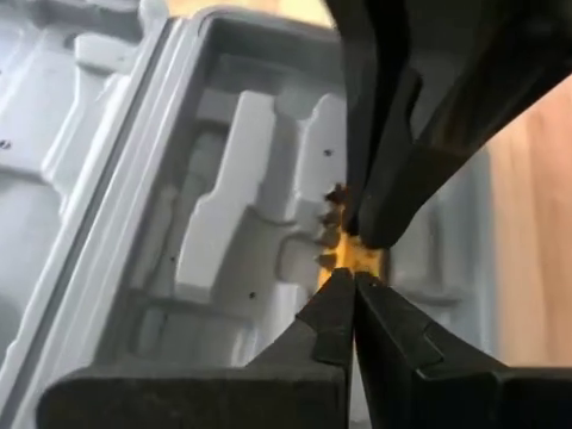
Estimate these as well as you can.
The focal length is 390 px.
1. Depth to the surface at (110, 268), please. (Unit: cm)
The surface at (110, 268) sits about 11.6 centimeters away.
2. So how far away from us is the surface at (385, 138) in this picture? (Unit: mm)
It's 101 millimeters away.
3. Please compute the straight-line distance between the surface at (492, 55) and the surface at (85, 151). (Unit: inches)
Roughly 5.0 inches in a straight line.
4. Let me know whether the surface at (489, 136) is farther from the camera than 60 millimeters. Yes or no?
yes
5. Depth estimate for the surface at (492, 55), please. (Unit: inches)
The camera is 3.3 inches from the surface at (492, 55).
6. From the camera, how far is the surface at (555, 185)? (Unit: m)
It's about 0.169 meters away.
